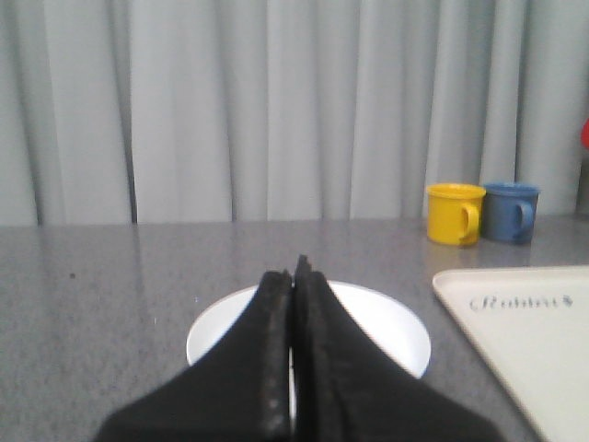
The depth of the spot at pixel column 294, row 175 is 0.718 m.
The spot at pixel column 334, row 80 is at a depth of 0.698 m.
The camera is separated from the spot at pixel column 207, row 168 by 0.708 m.
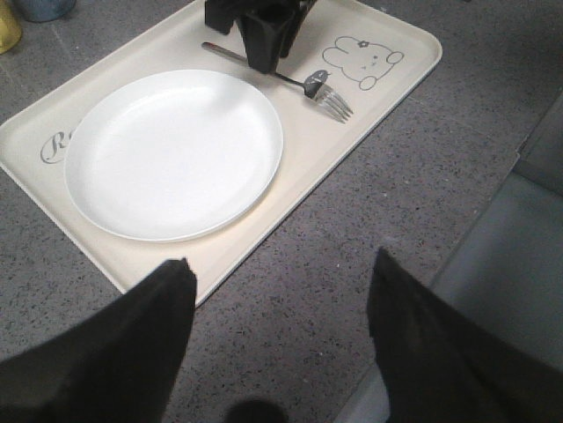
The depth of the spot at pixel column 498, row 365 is 0.071 m.
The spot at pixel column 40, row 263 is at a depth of 0.334 m.
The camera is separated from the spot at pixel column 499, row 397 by 0.066 m.
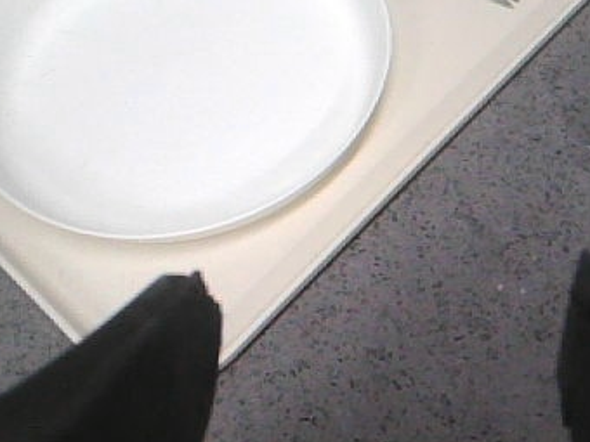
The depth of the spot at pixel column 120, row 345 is 0.096 m.
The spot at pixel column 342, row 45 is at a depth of 0.376 m.
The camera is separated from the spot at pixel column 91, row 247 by 0.350 m.
